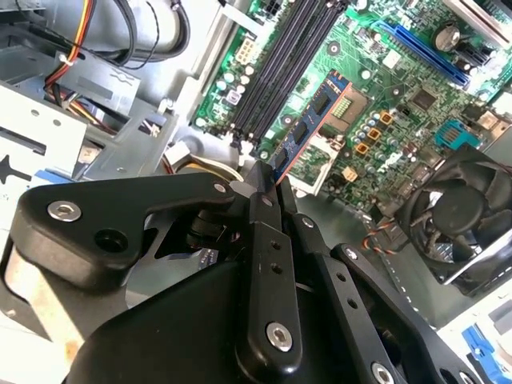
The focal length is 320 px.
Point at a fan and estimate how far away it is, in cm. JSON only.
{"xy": [461, 210], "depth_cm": 25.3}
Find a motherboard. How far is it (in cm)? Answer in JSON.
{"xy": [426, 64], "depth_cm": 28.7}
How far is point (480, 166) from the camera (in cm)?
25.3
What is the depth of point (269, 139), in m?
0.321
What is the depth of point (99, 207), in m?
0.077
